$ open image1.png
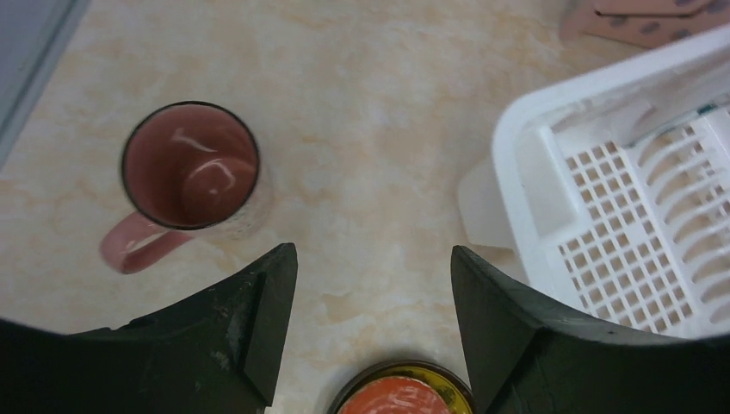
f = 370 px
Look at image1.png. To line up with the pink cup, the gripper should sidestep left.
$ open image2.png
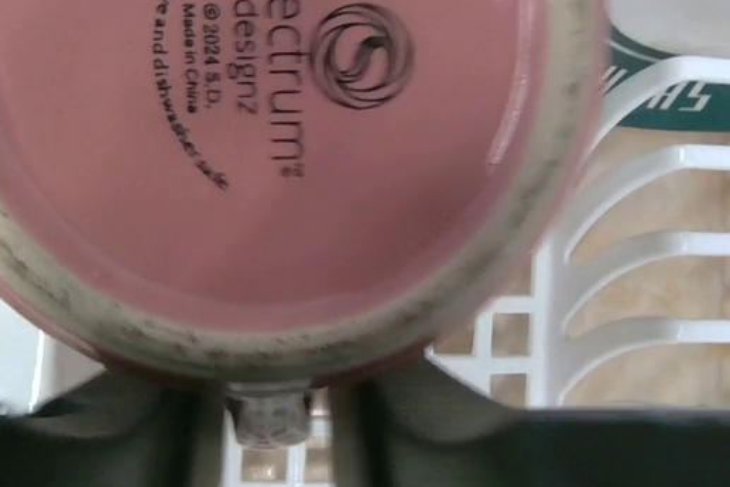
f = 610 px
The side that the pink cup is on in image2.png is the left.
